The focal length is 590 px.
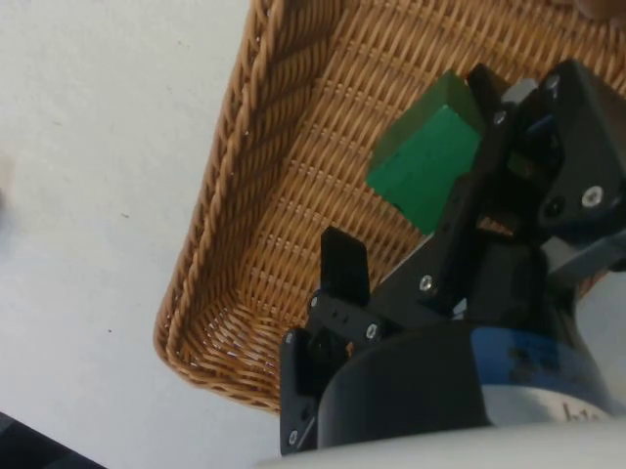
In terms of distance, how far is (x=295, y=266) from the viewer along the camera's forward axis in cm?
36.6

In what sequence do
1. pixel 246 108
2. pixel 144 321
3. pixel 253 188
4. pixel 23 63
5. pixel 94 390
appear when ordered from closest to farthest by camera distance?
pixel 246 108
pixel 253 188
pixel 23 63
pixel 144 321
pixel 94 390

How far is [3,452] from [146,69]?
1759mm

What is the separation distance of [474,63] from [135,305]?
0.292 meters

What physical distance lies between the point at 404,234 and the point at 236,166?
0.358ft

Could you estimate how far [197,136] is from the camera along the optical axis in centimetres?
35.2

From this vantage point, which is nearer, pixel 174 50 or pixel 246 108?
pixel 246 108

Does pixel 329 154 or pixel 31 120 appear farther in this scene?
pixel 31 120

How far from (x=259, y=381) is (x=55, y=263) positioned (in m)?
0.181

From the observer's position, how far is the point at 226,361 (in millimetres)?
374

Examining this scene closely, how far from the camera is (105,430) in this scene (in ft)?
1.766

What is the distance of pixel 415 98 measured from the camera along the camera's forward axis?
0.295 m

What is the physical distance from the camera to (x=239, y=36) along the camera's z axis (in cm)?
31.4

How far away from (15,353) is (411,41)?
41.6 centimetres

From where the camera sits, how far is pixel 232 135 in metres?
0.269

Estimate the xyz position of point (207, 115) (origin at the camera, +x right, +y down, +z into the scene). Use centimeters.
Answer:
(-6.2, -7.4, 34.3)

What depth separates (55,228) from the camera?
1.365 ft

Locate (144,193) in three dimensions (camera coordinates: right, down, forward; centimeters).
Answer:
(-11.0, -3.3, 38.4)

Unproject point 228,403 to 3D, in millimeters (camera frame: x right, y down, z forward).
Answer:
(-70, 127, 478)

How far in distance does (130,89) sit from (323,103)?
0.117m

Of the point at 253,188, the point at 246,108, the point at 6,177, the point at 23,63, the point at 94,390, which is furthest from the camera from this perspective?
the point at 94,390

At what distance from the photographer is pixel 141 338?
0.459m
